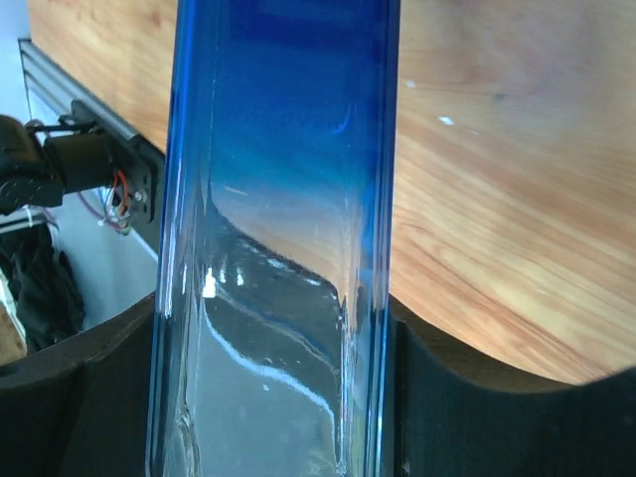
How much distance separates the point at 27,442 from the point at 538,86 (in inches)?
7.88

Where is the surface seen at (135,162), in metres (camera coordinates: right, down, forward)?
(-0.191, -0.079, 0.433)

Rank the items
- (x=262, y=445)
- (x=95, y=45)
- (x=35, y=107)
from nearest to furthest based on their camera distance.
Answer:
(x=262, y=445) → (x=95, y=45) → (x=35, y=107)

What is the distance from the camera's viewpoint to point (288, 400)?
101mm

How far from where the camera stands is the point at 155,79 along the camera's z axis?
0.378m

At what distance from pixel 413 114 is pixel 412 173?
3.0 centimetres

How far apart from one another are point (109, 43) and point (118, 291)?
34.7cm

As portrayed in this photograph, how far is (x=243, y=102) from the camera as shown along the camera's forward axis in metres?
0.106

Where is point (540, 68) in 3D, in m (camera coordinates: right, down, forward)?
(0.089, -0.069, 0.176)

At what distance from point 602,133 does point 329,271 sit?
0.134m

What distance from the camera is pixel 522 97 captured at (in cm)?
18.4

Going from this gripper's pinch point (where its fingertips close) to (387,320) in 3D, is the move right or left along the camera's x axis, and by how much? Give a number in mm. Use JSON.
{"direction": "right", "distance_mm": 32}

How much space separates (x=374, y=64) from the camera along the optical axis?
0.355 ft

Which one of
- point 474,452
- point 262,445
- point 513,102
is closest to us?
point 474,452

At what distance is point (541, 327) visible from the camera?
208 millimetres

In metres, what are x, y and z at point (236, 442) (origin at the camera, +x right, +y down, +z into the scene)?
(-0.020, 0.049, 0.100)

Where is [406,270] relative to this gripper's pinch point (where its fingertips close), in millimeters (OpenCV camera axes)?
(66, 0, 102)

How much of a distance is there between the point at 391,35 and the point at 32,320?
82.9cm

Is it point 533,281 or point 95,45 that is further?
point 95,45

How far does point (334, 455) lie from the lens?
0.101 m

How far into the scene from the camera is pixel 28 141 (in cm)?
39.3

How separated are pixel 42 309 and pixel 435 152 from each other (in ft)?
2.525

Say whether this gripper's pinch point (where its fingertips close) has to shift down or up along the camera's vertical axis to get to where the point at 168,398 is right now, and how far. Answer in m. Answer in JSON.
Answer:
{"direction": "down", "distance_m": 0.020}

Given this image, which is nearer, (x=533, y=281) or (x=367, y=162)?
(x=367, y=162)

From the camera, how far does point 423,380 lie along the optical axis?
83mm

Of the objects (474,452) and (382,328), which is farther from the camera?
(382,328)

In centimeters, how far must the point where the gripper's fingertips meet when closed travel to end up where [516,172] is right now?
12.3
